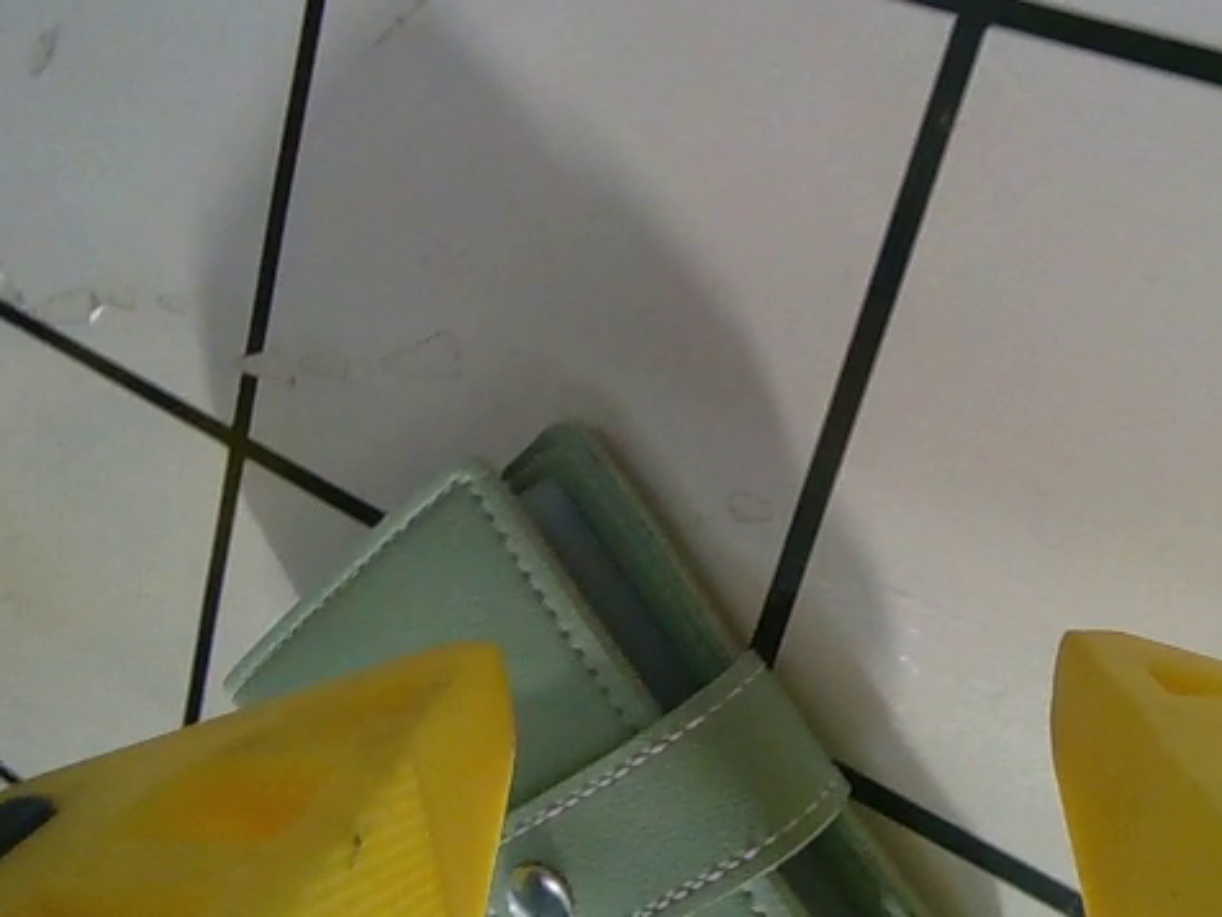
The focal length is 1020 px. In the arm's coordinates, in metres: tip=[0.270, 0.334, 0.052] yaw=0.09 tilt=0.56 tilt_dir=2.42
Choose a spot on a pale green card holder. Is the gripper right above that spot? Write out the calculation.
Pale green card holder: at (679, 792)
Where the gripper would land: (898, 564)
Gap right in the picture ≈ -0.022 m
Gap up in the picture ≈ -0.025 m
Picture right, in the arm's axes = (cos(yaw), sin(yaw)) = (cos(0.09), sin(0.09)) = (0.996, 0.090)
Picture up, in the arm's axes = (-sin(yaw), cos(yaw)) = (-0.090, 0.996)
Move = gap right × picture right + gap up × picture up = -0.022 × (0.996, 0.090) + (-0.025) × (-0.090, 0.996) = (-0.020, -0.027) m
Target = tip + move = (0.270, 0.334) + (-0.020, -0.027) = (0.250, 0.307) m
Length of the move = √((-0.020)² + (-0.027)²) = 0.034 m
Lined up (within 0.02 m)? 0.034 ≥ 0.02, so no
